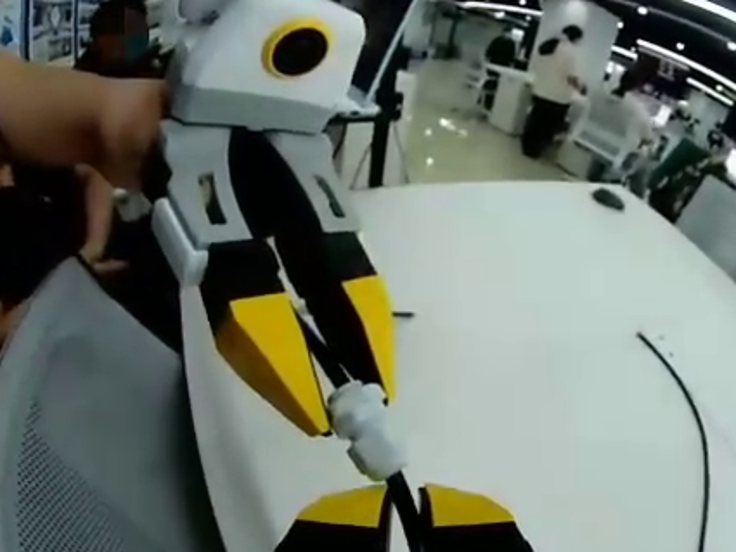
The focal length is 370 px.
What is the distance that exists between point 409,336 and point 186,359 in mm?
237

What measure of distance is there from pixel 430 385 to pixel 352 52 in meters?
0.295

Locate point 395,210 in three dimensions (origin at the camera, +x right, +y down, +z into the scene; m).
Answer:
(0.045, -0.108, 0.594)

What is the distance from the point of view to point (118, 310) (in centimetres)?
28.0

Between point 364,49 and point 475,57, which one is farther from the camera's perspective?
point 475,57

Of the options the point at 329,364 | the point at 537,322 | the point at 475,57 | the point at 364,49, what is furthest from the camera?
the point at 475,57

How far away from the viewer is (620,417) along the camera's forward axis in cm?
31.6

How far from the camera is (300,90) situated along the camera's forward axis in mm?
136

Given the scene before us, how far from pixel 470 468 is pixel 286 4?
0.336m

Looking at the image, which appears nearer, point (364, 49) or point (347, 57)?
point (347, 57)

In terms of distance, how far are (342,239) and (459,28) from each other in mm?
6395

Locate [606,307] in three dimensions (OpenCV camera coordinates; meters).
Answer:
(0.358, 0.040, 0.465)

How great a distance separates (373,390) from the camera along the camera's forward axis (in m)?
0.111

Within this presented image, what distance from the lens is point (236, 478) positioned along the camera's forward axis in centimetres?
25.0

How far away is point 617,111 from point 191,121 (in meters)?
3.164

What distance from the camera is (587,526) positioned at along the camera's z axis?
0.734ft

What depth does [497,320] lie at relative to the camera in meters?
0.418

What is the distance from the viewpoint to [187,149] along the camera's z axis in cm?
11.9

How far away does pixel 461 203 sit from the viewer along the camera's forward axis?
2.119ft

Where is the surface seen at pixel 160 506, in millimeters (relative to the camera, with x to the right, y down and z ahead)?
(-166, 172, 208)

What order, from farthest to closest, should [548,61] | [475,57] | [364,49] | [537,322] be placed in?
[475,57]
[548,61]
[364,49]
[537,322]

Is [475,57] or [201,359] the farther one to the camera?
[475,57]

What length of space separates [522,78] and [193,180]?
13.740 ft
